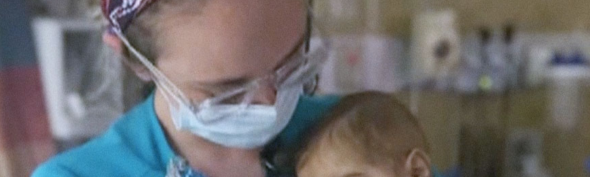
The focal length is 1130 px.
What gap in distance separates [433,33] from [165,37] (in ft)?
5.80

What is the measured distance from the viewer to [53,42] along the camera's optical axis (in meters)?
2.47

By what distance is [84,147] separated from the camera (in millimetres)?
1422

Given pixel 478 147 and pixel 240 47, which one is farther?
pixel 478 147

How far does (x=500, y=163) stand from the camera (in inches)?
126

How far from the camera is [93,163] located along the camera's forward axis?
1.39m

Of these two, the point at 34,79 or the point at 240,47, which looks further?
the point at 34,79

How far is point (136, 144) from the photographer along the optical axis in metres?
1.43

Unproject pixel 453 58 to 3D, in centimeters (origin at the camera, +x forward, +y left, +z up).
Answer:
(306, -43, 8)

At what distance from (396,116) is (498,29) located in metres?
1.68

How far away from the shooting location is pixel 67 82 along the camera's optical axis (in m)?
2.52

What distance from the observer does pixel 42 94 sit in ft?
8.24

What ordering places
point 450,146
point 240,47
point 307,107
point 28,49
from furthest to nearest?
1. point 450,146
2. point 28,49
3. point 307,107
4. point 240,47

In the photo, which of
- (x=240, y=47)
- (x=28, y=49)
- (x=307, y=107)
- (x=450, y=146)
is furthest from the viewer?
(x=450, y=146)

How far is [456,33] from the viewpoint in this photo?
3.10 m

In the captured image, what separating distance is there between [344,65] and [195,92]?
5.41ft

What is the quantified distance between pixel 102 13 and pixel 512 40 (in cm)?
193

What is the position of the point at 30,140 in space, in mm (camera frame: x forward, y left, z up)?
(2520, 597, -117)

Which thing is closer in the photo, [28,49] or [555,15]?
[28,49]

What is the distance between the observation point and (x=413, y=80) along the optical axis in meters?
3.10

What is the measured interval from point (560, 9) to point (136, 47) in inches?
83.1

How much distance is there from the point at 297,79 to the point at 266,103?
0.17ft

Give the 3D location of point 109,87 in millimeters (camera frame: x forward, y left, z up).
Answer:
(2498, 413, 2)
